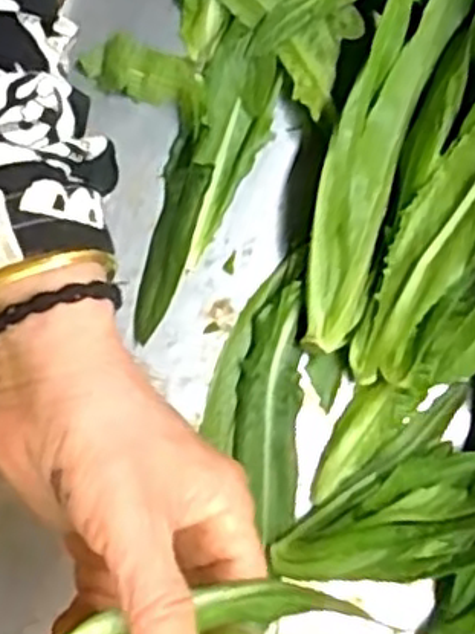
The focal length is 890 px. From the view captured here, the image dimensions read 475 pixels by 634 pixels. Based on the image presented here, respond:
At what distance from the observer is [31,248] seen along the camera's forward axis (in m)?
0.307

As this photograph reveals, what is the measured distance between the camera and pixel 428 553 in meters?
0.442

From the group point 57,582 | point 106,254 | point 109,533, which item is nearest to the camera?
point 109,533

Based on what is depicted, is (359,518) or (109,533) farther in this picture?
(359,518)

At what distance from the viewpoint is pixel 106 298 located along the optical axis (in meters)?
0.316

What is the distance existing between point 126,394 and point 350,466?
0.201 meters

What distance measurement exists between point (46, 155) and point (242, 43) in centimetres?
20.8

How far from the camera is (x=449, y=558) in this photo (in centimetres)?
44.0

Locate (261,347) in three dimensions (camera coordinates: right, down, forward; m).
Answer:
(0.013, 0.016, 0.472)

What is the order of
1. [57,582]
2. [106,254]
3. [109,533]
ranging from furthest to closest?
[57,582]
[106,254]
[109,533]

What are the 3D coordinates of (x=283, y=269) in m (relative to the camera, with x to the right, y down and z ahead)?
(0.025, -0.026, 0.483)

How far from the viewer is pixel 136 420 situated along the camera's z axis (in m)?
0.302

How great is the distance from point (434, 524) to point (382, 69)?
9.38 inches

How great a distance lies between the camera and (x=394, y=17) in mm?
480

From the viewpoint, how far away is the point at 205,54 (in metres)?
0.493

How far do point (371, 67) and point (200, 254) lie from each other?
0.136 meters

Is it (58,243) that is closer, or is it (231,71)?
(58,243)

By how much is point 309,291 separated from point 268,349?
38mm

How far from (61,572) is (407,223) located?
0.804 ft

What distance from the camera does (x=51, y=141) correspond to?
31.0cm

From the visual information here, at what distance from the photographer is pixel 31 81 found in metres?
0.309

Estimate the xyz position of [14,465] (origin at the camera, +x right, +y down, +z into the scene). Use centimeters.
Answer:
(-8.0, 5.3, 31.8)
